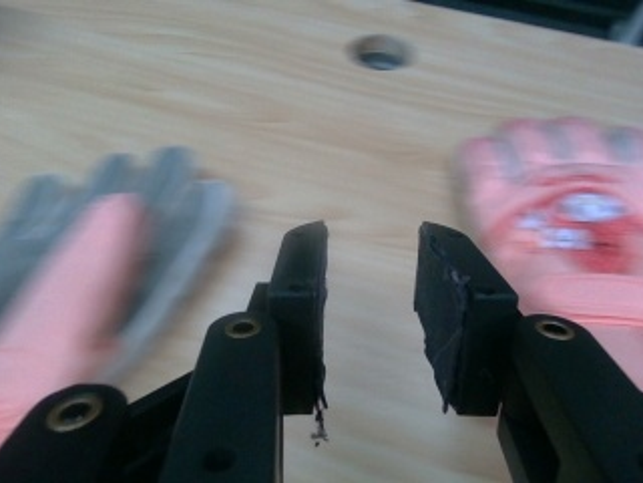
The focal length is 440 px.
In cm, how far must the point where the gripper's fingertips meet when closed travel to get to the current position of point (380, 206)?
15.3

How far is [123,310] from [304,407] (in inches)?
5.48

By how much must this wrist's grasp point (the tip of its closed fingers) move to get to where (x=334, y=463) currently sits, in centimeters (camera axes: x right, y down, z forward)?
(-0.5, 8.7, 7.2)

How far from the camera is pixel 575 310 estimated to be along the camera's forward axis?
16.8cm

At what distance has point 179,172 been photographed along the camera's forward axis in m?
0.254

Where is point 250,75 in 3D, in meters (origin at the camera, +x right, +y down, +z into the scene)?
(-0.054, -0.125, 0.330)

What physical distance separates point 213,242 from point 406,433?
13.9 centimetres

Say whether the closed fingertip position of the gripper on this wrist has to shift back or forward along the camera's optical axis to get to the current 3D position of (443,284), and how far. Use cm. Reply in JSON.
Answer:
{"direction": "back", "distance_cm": 2.6}

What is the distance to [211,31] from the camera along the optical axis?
1.187 feet

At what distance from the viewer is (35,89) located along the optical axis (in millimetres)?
318

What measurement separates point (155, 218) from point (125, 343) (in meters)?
0.068

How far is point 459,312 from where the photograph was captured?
76 mm

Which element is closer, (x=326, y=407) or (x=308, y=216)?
(x=326, y=407)

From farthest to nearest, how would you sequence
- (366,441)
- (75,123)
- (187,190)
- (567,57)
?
(567,57), (75,123), (187,190), (366,441)

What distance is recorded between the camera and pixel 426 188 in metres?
0.269

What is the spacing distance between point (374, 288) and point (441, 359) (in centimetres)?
14.4

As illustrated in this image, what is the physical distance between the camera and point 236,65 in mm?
337

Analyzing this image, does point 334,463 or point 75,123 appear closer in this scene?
point 334,463

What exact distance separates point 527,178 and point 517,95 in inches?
4.99

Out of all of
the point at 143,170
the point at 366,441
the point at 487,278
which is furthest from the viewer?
the point at 143,170

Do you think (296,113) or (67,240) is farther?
(296,113)

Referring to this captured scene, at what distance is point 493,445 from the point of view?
18.8 cm

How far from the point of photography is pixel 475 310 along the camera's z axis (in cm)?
7.4

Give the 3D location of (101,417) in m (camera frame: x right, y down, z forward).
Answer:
(-0.028, 0.022, 0.056)

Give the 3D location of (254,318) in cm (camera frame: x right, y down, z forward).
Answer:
(-1.1, 1.3, 7.4)

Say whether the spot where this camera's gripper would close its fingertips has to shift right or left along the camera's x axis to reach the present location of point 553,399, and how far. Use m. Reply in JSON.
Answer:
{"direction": "right", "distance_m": 0.020}

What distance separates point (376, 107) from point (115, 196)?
0.191 m
